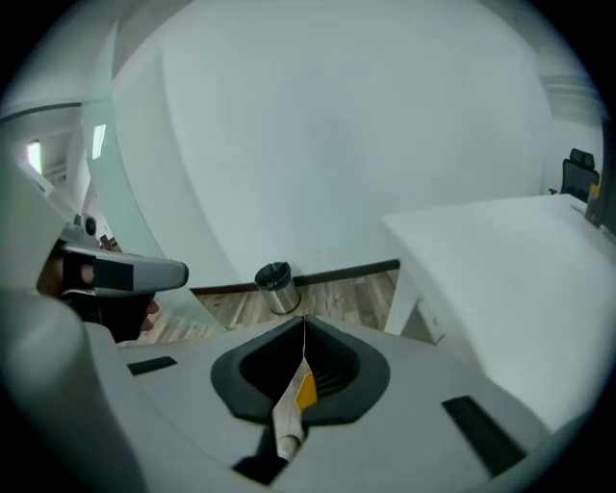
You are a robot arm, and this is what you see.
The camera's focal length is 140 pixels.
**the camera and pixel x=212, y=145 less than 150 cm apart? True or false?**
true

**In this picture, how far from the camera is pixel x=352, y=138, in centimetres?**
64.9 cm

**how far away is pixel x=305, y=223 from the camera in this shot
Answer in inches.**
35.4 in

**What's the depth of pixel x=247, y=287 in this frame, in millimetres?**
1171 mm

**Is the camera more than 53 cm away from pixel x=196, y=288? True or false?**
true

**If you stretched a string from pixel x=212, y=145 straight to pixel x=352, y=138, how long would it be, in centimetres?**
80.5 cm

